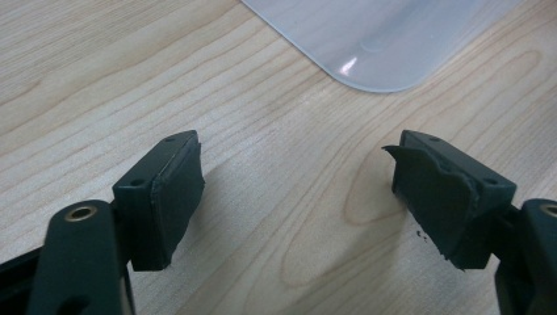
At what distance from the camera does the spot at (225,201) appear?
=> 4.1in
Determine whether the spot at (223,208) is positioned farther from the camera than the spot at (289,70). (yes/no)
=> no
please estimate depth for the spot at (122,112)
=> 4.8in
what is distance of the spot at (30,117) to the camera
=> 4.7in
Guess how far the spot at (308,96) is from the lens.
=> 4.9in
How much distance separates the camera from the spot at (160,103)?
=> 4.8in
